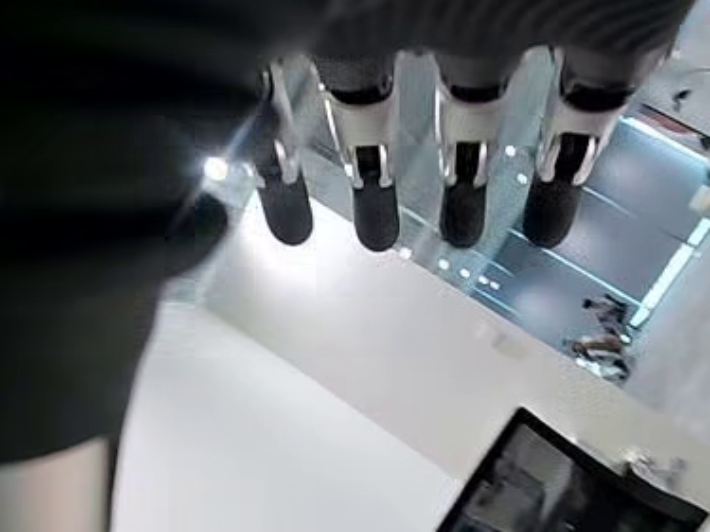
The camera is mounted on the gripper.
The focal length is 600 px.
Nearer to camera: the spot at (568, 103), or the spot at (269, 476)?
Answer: The spot at (568, 103)
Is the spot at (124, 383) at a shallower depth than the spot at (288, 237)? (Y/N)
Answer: Y
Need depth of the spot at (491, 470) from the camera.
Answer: 117.5 centimeters
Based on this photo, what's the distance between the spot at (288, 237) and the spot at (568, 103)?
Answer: 9.6 centimeters
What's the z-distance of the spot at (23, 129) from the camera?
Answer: 5.1 centimeters
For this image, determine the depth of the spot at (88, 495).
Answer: 6.6 centimeters
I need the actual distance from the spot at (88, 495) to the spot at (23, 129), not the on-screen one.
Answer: 3.9 centimeters
